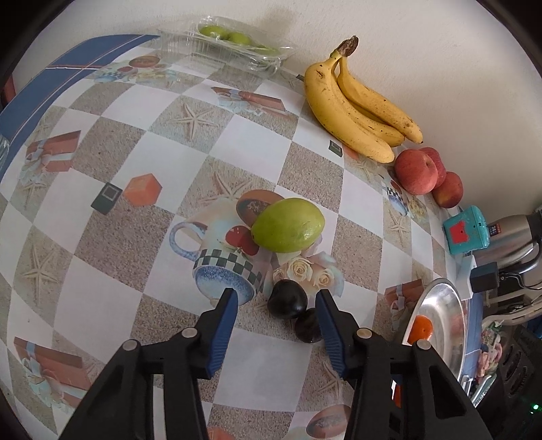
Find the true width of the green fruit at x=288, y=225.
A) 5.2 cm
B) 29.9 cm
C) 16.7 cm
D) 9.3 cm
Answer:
A
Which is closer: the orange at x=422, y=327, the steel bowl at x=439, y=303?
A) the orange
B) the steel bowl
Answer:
A
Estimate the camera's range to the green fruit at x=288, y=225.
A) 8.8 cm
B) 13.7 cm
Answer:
B
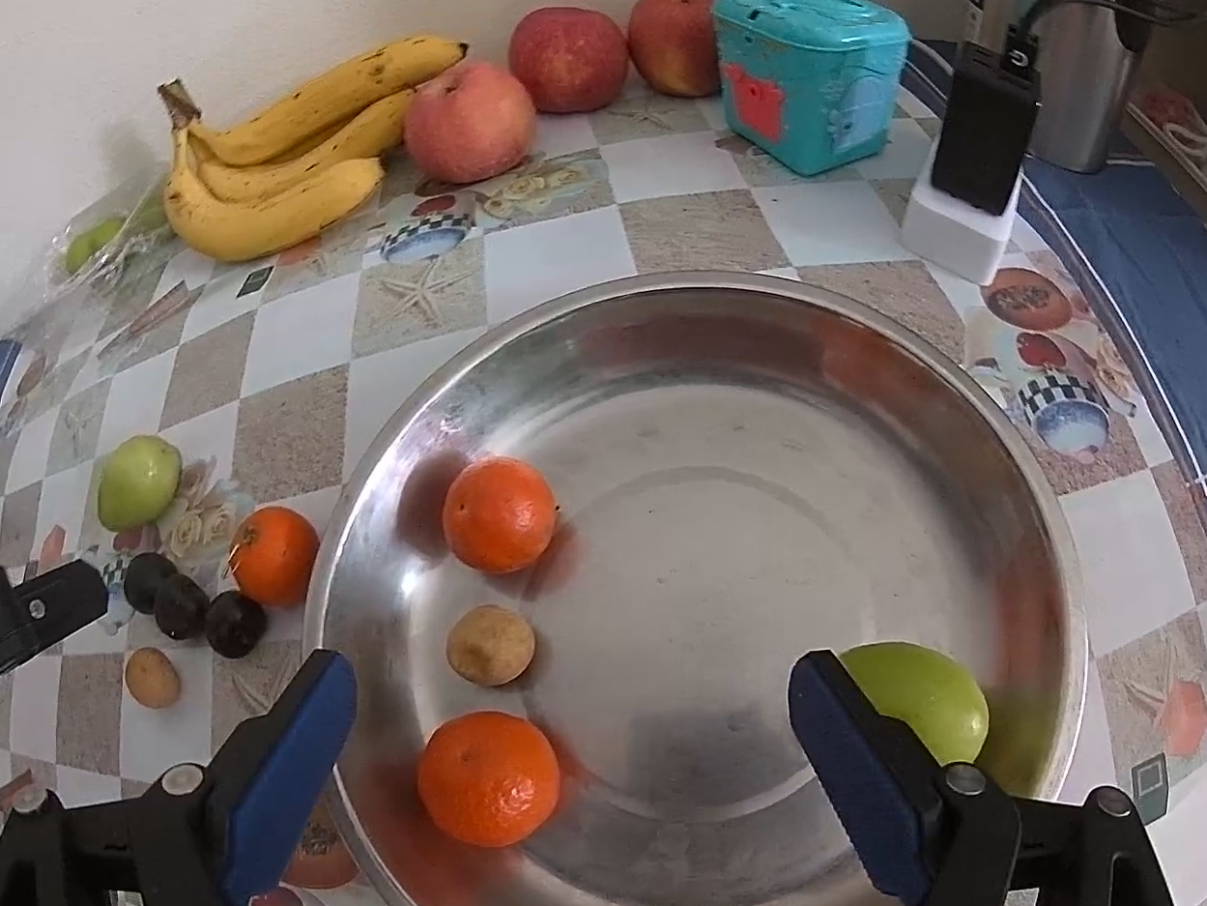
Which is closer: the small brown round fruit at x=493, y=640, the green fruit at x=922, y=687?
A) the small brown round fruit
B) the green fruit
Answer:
B
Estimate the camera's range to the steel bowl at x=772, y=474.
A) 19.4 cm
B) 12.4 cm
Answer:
A
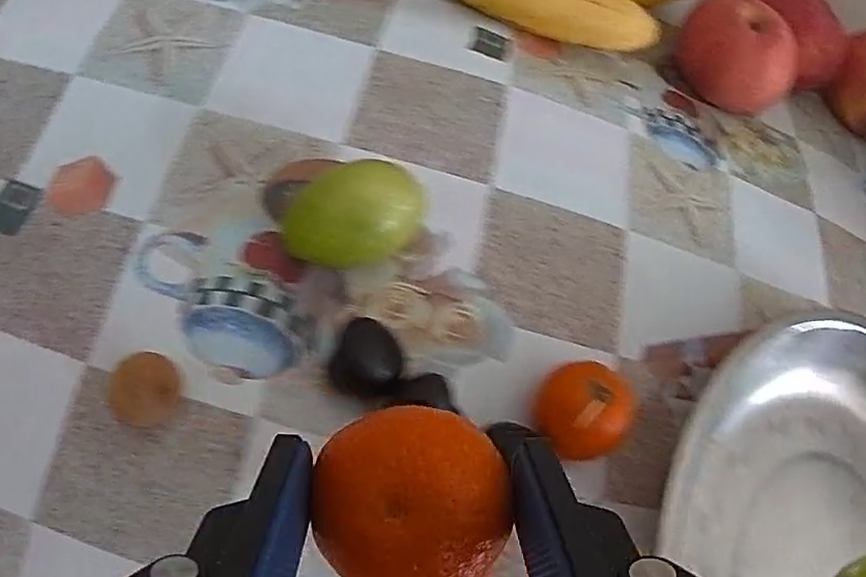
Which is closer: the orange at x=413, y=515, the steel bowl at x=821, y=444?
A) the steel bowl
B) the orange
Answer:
B
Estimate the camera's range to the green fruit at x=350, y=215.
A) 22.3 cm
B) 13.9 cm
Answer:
A
